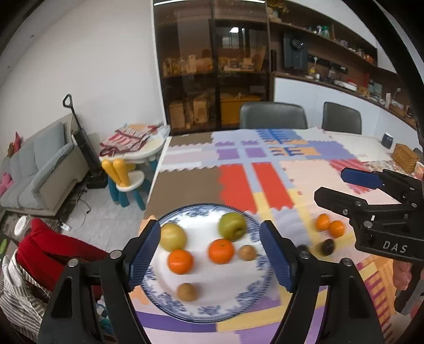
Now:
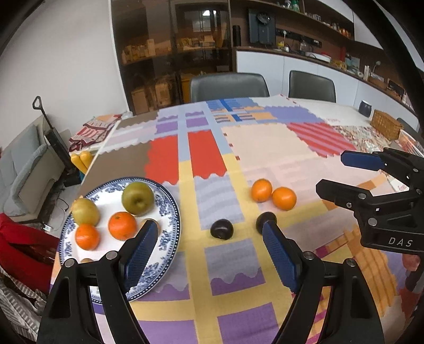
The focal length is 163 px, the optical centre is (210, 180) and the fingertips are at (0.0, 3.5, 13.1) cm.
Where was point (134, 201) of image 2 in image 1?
[235, 230]
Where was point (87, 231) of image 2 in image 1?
[185, 257]
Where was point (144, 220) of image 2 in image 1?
[242, 245]
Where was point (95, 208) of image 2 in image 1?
[183, 232]
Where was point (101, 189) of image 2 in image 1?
[180, 212]
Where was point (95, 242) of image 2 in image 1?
[192, 267]
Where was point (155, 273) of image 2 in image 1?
[259, 288]
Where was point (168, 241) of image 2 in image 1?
[265, 263]
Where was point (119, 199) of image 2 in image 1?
[211, 226]
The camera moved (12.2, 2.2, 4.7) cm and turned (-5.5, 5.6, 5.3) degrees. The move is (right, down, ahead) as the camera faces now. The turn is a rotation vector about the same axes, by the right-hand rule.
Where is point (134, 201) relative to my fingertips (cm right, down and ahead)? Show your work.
Match in image 1: (235, 230)
Lens distortion: too large to triangulate
Estimated depth ≈ 20.1 cm
Right of the camera ≈ -10.1 cm
Down from the camera ≈ 2.9 cm
Offset = (right, down, depth) - fingertips = (-10.1, 2.9, 20.1) - (0.0, 3.5, 13.1) = (-10.1, -0.6, 7.0) cm
Between the fingers? no
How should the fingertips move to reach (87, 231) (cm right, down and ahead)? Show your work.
Match in image 1: (185, 257)
Lens distortion: too large to triangulate
Estimated depth ≈ 16.8 cm
Right of the camera ≈ -16.8 cm
Down from the camera ≈ 7.0 cm
Offset = (right, down, depth) - fingertips = (-16.8, 7.0, 16.8) - (0.0, 3.5, 13.1) = (-16.8, 3.5, 3.7) cm
Between the fingers? no
